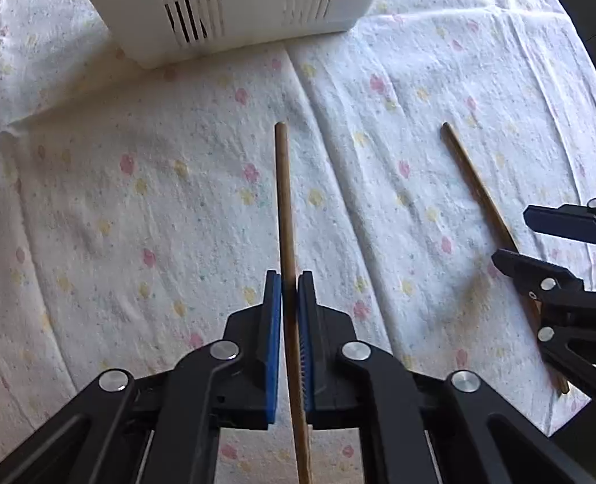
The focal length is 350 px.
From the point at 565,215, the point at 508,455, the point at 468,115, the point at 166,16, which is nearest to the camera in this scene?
the point at 508,455

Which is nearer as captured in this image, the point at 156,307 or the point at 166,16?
the point at 166,16

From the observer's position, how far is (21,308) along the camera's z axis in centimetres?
15.8

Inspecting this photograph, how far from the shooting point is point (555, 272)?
0.14m

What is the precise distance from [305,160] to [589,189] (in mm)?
226

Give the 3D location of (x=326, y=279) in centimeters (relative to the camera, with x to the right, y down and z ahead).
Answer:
(1.4, 1.9, 18.0)

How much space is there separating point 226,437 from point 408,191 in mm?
170

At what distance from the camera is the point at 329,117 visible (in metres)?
0.18

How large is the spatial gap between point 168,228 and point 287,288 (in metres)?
0.08

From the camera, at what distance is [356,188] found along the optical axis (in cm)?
17.9

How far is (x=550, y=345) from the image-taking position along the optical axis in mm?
112

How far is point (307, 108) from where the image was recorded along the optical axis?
17.7 centimetres

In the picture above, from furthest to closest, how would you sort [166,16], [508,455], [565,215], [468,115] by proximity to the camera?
[468,115]
[565,215]
[166,16]
[508,455]

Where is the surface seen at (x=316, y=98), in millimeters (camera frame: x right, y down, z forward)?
(10, -76, 176)

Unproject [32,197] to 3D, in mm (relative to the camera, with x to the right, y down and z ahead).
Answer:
(-152, -20, 160)

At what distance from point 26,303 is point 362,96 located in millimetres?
229

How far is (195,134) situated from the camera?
170 millimetres

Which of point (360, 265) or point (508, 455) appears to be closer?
point (508, 455)

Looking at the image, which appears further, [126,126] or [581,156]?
[581,156]

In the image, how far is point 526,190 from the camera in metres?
0.20

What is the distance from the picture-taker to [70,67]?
0.526 feet

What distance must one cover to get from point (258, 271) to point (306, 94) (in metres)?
0.10

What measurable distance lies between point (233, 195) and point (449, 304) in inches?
5.28
